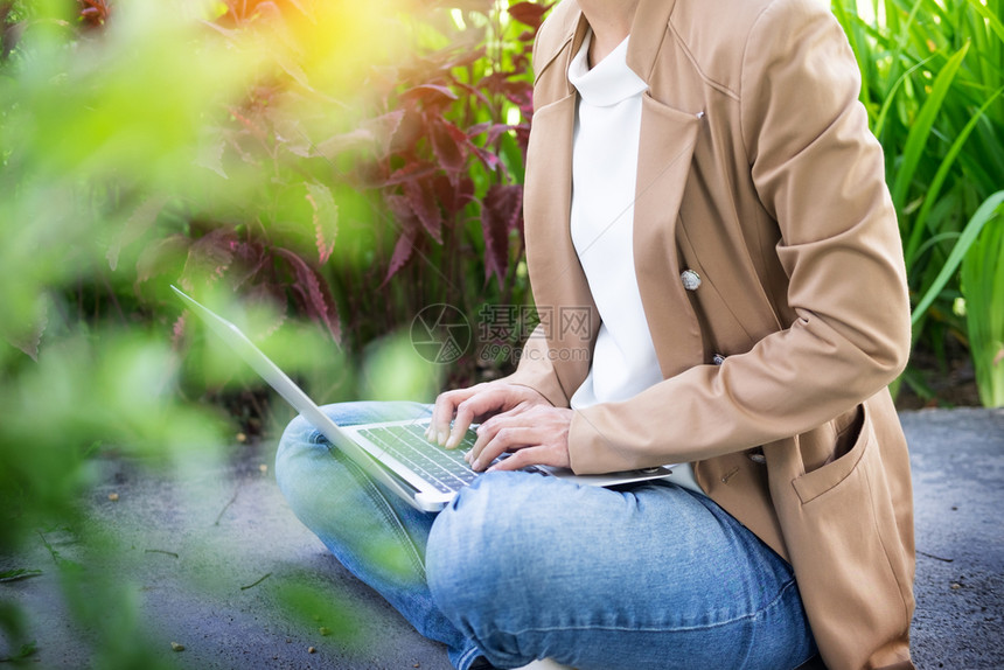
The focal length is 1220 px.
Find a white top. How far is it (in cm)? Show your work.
Pixel: (611, 229)
Endpoints: (590, 33), (674, 481)
Size in the image = sqrt((674 - 590)**2 + (481 - 33)**2) = 456 px
Physical size ~ 42.9 cm
Depth = focal length * physical size / size in the image = 1220 * 42.9 / 456 = 114.8 cm
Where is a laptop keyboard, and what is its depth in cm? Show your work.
Pixel: (426, 454)
Endpoints: (363, 428), (475, 476)
Size in the image = sqrt((475 - 363)**2 + (476 - 428)**2) = 122 px
Physical size ~ 11.7 cm
Depth = focal length * physical size / size in the image = 1220 * 11.7 / 122 = 117.0 cm
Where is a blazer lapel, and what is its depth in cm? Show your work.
Pixel: (557, 245)
Endpoints: (545, 105), (571, 395)
Size in the image = sqrt((571 - 545)**2 + (395 - 105)**2) = 291 px
Physical size ~ 29.0 cm
Depth = focal length * physical size / size in the image = 1220 * 29.0 / 291 = 121.6 cm
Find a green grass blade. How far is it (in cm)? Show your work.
Pixel: (925, 126)
Endpoints: (893, 202), (967, 42)
Size in the image = sqrt((967 - 893)**2 + (202 - 42)**2) = 176 px
Physical size ~ 24.9 cm
Depth = focal length * physical size / size in the image = 1220 * 24.9 / 176 = 172.6 cm
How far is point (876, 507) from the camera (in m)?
1.061
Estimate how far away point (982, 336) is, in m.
1.842
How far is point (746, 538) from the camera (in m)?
1.069
